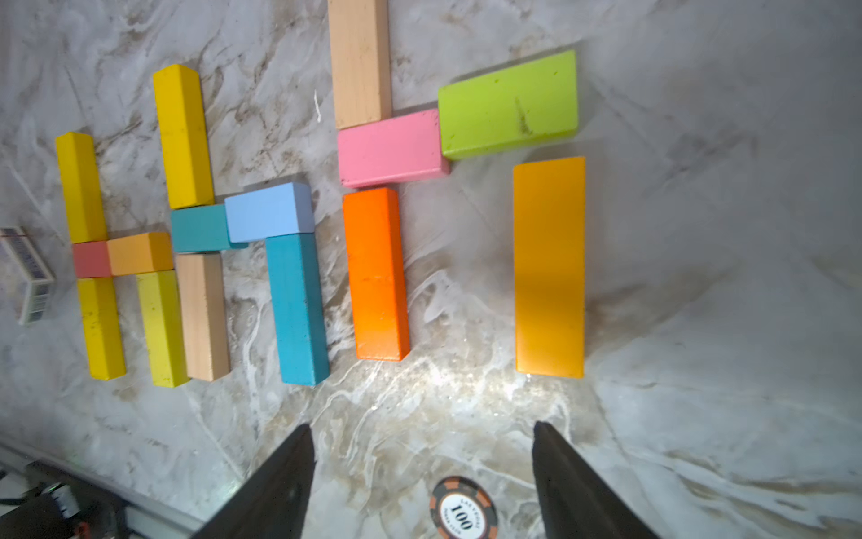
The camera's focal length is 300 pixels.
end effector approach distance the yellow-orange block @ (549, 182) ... 73 millimeters
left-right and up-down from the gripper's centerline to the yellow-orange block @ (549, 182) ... Right by 54 millimeters, up by 60 millimeters
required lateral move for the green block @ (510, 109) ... Right
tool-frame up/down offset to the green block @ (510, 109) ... Up by 87 millimeters
